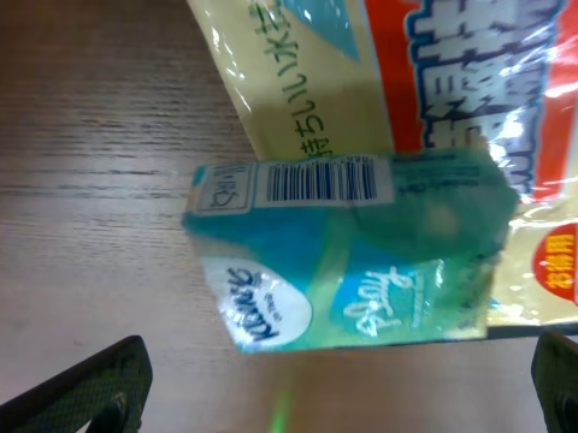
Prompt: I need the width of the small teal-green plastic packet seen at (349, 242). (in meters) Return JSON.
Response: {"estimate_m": 0.067}

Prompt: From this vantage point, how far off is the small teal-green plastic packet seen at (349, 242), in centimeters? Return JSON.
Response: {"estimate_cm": 8.4}

